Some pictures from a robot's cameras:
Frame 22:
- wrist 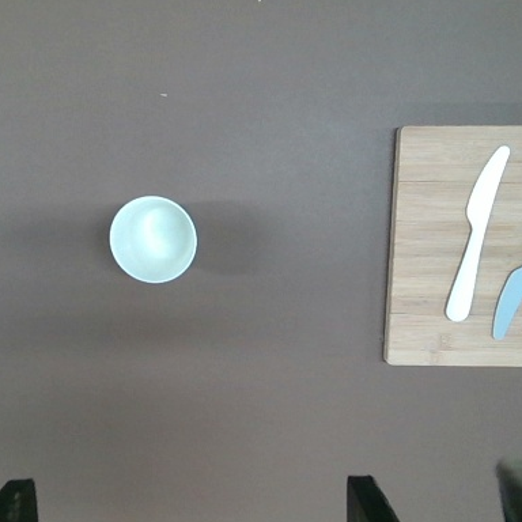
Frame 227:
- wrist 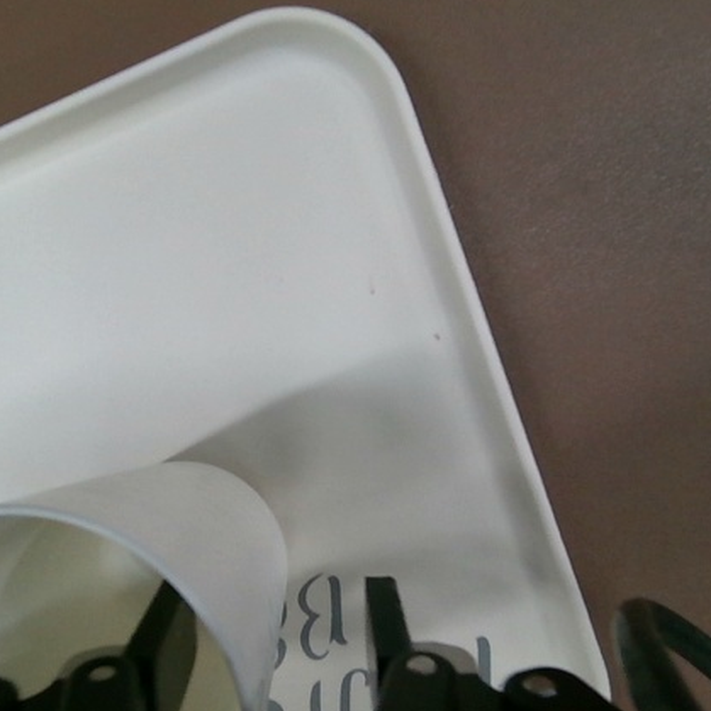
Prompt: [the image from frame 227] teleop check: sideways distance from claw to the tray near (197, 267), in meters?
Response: Left: 0.023 m

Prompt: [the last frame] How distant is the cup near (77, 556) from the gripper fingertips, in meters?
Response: 0.060 m

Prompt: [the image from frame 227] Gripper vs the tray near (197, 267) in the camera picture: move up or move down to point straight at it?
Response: Up

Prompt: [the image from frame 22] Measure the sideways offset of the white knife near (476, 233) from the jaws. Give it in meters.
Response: Right: 0.258 m

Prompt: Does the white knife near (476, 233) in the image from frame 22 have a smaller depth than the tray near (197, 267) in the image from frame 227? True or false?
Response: False

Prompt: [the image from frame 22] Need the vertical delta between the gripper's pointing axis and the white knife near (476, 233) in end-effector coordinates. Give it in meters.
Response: Up: 0.077 m

